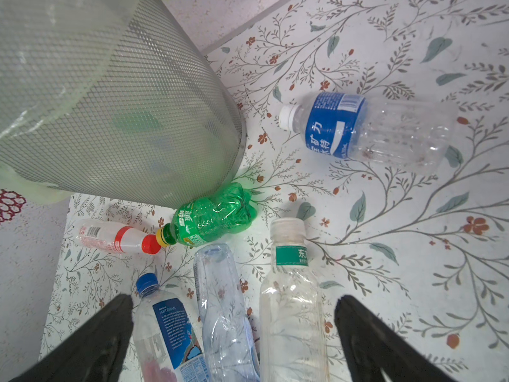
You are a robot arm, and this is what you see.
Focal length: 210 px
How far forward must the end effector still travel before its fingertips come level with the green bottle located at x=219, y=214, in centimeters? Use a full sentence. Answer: To be level with the green bottle located at x=219, y=214, the gripper must still advance 16.9 centimeters.
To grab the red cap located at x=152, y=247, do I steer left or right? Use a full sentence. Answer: The lateral correction needed for the red cap located at x=152, y=247 is to the left.
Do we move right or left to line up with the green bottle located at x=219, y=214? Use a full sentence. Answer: The green bottle located at x=219, y=214 is positioned to the gripper's left.
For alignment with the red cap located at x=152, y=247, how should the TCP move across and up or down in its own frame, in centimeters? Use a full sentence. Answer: The alignment correction needed for the red cap located at x=152, y=247 in the gripper frame is 14.8 centimeters to the left and 16.5 centimeters down.
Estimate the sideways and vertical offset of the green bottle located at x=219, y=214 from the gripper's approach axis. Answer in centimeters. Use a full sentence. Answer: The alignment correction needed for the green bottle located at x=219, y=214 in the end effector's frame is 2.2 centimeters to the left and 6.3 centimeters down.
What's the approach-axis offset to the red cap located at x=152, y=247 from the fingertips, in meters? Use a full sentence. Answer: Counting only the direction the gripper points, the red cap located at x=152, y=247 is ahead of the jaw tips by 0.225 meters.
